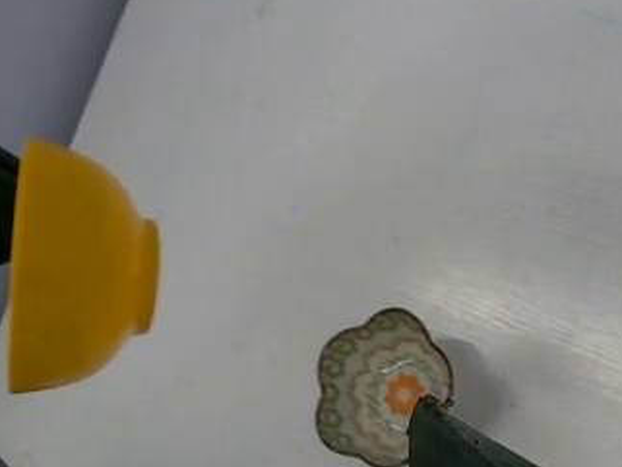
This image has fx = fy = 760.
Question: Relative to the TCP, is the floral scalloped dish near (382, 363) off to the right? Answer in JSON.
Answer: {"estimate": true}

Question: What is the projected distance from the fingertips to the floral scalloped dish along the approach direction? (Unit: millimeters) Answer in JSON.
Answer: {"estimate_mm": 221}

